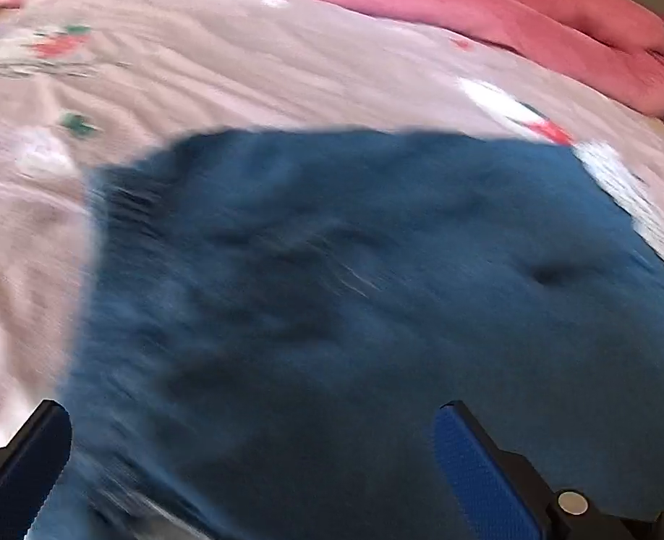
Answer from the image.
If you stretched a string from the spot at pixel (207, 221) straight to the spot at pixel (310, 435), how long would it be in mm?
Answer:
119 millimeters.
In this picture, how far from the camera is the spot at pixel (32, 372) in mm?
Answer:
153 millimeters.
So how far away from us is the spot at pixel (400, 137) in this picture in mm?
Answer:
332 millimeters.
